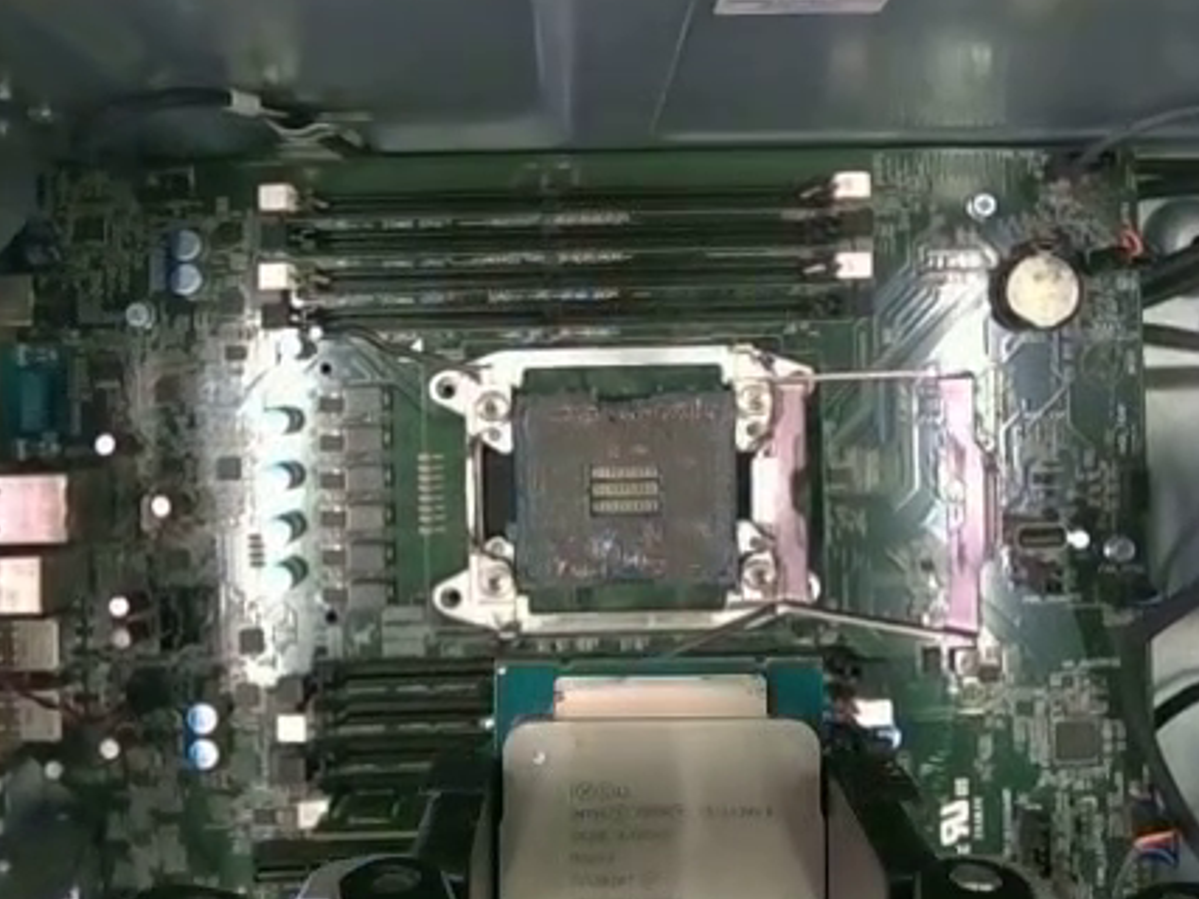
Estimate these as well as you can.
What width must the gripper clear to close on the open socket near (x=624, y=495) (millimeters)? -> 90 millimeters
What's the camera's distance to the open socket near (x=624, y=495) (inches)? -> 12 inches
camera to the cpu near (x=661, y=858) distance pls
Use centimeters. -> 14 centimeters
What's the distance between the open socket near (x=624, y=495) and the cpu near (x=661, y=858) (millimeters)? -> 157 millimeters
